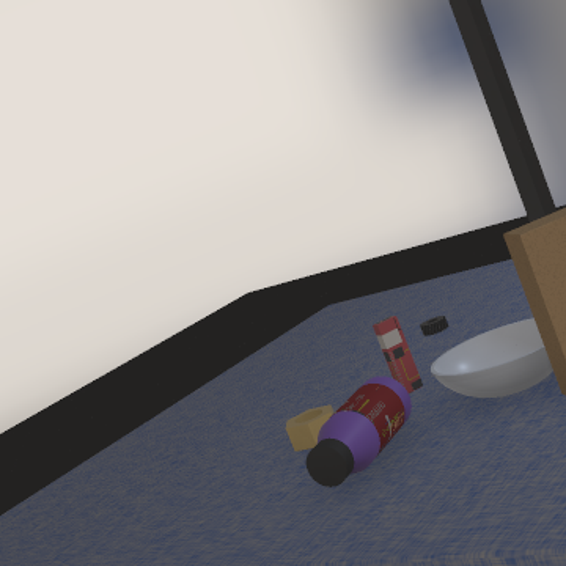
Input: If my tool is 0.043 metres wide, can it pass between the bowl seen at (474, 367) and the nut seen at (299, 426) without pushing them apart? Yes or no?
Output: yes
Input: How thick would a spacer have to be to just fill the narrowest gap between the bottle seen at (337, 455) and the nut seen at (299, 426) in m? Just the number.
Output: 0.036
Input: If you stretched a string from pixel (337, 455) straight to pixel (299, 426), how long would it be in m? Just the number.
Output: 0.141
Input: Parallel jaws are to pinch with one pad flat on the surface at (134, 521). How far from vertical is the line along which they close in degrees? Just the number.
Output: 0
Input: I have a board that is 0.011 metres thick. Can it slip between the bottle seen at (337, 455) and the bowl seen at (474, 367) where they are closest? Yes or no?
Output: yes
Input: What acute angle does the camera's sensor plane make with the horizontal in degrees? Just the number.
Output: 83
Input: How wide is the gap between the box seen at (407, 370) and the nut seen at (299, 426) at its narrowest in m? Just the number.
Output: 0.061
